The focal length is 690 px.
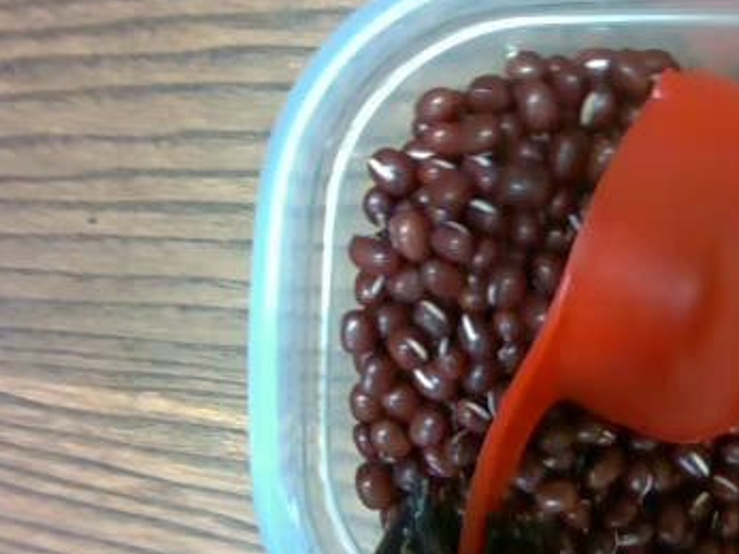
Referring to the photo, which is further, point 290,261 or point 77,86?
point 77,86

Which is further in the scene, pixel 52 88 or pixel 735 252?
pixel 52 88

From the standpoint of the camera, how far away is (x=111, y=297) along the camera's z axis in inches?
7.75

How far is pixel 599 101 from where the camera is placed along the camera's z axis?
0.109 meters

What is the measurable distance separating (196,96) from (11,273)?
0.237ft

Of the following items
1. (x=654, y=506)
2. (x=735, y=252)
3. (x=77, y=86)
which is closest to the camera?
(x=735, y=252)

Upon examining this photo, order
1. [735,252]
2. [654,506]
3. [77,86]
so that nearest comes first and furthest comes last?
1. [735,252]
2. [654,506]
3. [77,86]

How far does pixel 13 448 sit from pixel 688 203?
0.195 meters

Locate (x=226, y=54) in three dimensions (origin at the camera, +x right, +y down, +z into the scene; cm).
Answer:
(-3.4, -5.5, 18.0)

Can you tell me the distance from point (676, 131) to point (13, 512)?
0.206m

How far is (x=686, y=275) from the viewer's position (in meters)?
0.092

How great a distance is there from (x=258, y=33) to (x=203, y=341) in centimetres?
8.0

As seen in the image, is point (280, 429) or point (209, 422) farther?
point (209, 422)

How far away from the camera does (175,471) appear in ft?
0.648

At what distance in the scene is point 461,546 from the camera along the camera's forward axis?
0.075 meters

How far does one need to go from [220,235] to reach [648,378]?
0.121m

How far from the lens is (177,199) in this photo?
0.617ft

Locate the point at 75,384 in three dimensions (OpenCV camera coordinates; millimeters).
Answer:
(-78, 29, 203)

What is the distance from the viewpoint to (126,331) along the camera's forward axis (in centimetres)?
19.7

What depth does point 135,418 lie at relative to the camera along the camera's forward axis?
7.84 inches

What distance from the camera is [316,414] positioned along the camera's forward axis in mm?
109

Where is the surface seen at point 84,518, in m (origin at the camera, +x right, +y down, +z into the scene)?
(-0.078, 0.068, 0.208)

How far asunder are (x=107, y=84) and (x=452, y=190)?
0.115 m
